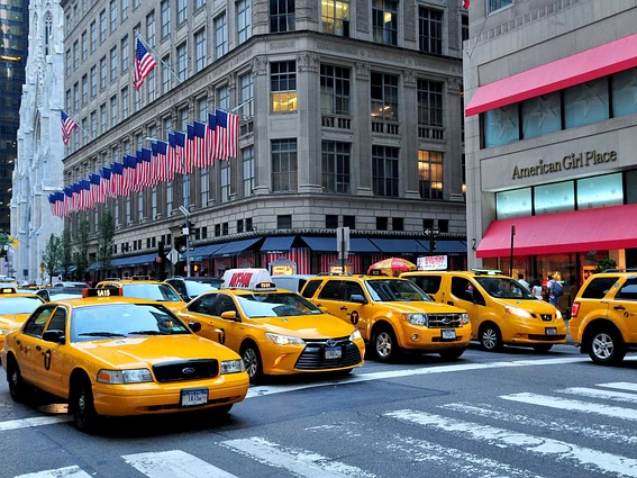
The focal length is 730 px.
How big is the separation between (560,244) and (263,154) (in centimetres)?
2025

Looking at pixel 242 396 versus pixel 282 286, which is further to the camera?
pixel 282 286

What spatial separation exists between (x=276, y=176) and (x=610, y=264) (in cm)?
2319

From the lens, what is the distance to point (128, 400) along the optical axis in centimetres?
778

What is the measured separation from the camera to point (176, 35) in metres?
54.6

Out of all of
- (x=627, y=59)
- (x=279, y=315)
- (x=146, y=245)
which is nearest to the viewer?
(x=279, y=315)

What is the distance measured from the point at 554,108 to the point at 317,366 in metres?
21.1

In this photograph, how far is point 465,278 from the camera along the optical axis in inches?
700

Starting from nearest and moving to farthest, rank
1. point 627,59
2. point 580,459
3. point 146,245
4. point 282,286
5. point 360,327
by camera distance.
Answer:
point 580,459 → point 360,327 → point 282,286 → point 627,59 → point 146,245

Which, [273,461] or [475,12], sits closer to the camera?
[273,461]

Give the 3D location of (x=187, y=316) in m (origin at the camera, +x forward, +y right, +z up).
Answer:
(14.25, -2.58, -1.52)

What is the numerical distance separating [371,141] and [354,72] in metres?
4.34

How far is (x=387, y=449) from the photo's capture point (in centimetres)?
729

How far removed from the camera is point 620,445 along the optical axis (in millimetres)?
7325

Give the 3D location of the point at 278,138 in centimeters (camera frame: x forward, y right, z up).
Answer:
(4318, -240, 593)

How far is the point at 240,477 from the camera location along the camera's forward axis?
6364 mm

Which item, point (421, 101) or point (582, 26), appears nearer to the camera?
point (582, 26)

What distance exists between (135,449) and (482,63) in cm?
2840

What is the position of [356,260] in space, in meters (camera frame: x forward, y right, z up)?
(44.36, 2.33, -1.30)

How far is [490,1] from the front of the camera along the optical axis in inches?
1275

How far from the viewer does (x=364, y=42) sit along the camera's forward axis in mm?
45079

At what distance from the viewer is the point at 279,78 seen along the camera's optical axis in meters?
43.6

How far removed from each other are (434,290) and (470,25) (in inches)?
766
